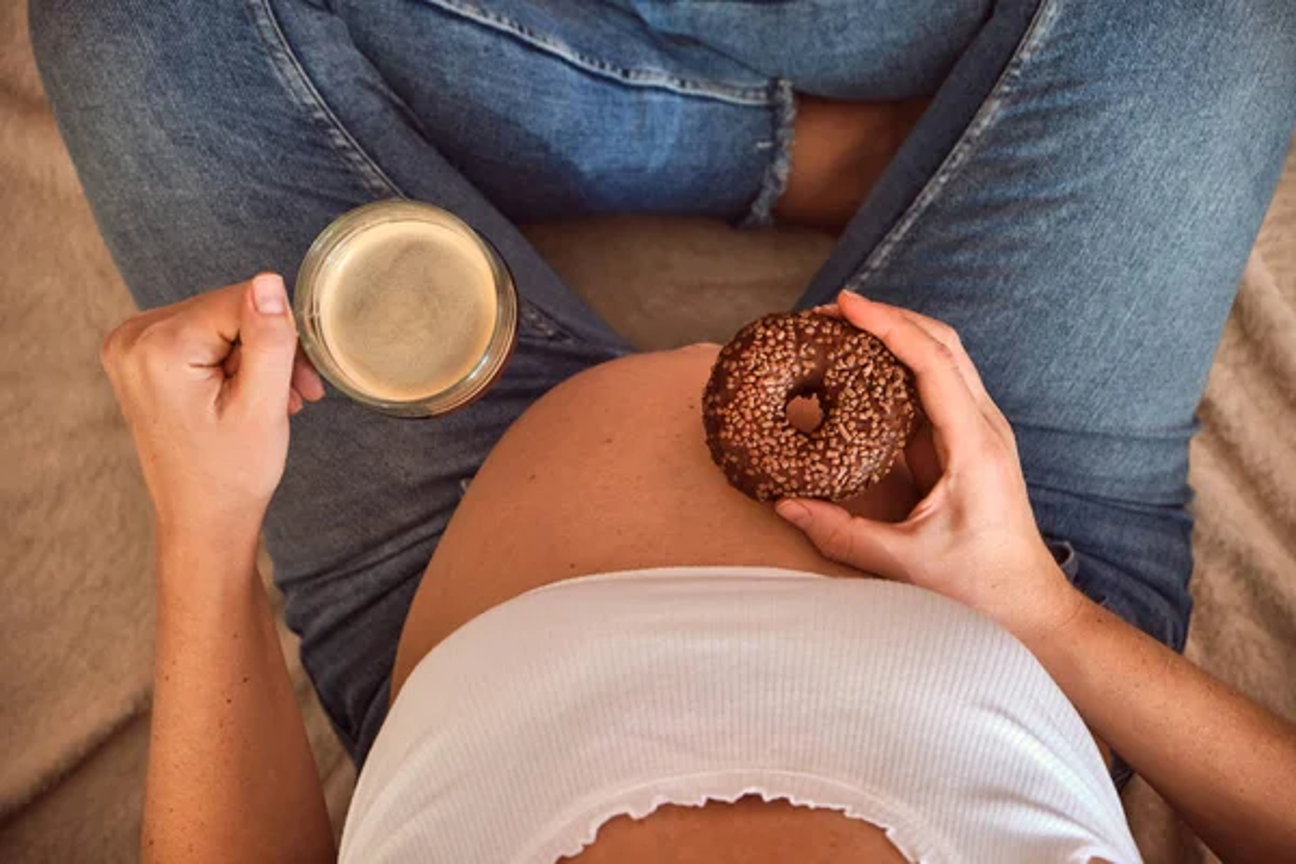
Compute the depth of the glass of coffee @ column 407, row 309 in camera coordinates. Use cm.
63.3 centimeters
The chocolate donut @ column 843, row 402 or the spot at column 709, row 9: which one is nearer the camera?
the chocolate donut @ column 843, row 402
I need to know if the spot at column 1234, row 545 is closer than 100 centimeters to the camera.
yes
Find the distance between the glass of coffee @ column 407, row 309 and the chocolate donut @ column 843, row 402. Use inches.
6.9 inches
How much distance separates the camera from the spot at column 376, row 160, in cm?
72.2 centimeters
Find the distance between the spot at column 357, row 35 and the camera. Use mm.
752 millimeters
